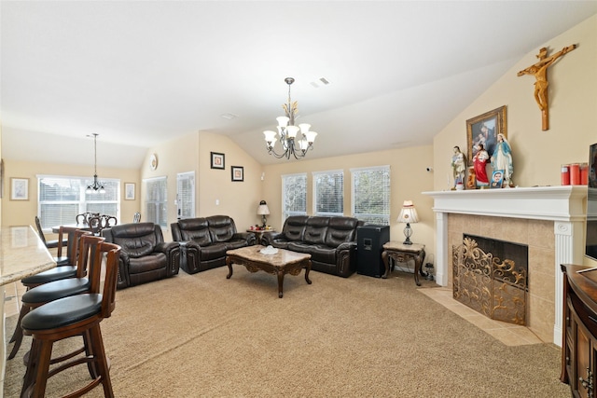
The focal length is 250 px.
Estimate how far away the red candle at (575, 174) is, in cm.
223.0
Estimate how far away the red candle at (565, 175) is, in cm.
228.3
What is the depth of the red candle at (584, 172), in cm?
222.1
